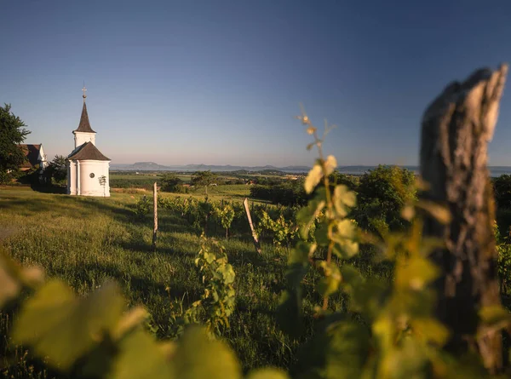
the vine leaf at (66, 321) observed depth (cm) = 39.3
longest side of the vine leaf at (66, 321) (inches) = 5.2
